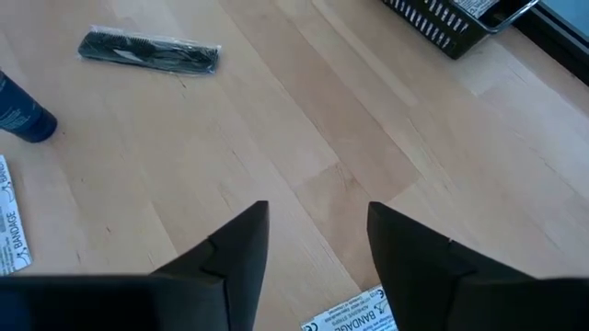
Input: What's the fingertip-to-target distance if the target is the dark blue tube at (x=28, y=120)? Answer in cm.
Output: approximately 24.0 centimetres
